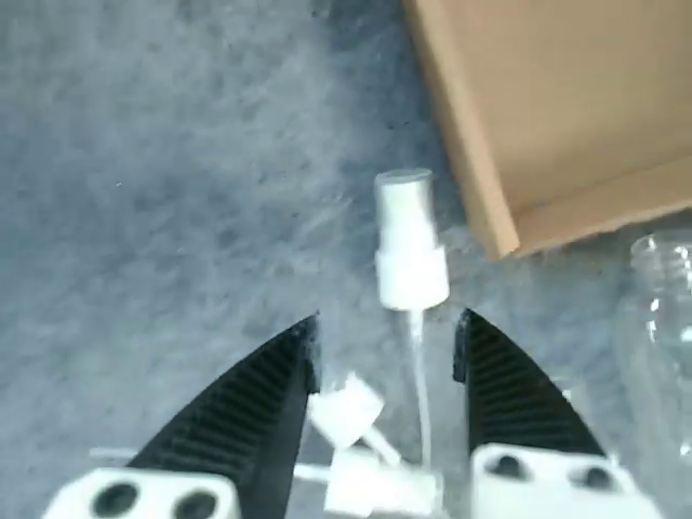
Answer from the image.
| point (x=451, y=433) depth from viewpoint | 185 millimetres |
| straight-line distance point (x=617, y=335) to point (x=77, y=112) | 200 millimetres |
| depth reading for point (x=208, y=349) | 182 millimetres |
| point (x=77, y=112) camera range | 163 millimetres |
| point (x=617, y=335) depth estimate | 172 millimetres |
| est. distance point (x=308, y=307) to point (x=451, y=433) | 72 millimetres |
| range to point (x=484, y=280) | 170 millimetres |
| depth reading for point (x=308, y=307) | 176 millimetres |
